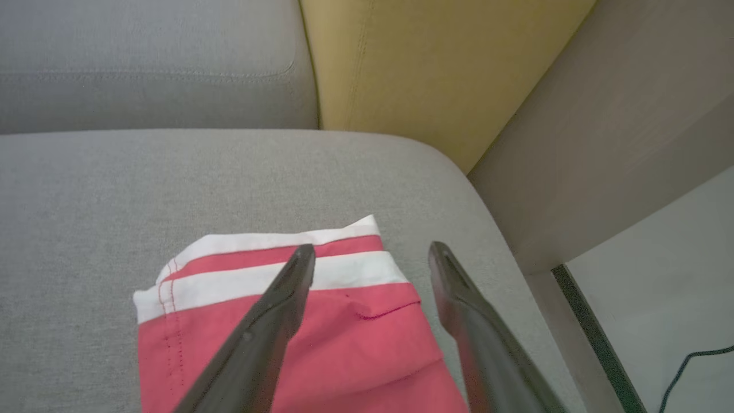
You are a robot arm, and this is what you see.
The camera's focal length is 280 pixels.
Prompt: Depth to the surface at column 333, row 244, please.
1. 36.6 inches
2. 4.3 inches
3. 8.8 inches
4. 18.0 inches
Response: 3

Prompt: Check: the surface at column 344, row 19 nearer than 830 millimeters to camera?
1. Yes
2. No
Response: 1

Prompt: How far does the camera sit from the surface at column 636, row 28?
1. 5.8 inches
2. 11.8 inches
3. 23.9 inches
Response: 2

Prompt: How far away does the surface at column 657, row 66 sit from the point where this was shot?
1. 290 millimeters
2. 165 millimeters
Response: 1

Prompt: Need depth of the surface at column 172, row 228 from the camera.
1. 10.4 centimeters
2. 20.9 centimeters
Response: 2

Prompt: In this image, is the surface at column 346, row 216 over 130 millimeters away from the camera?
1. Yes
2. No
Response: 1

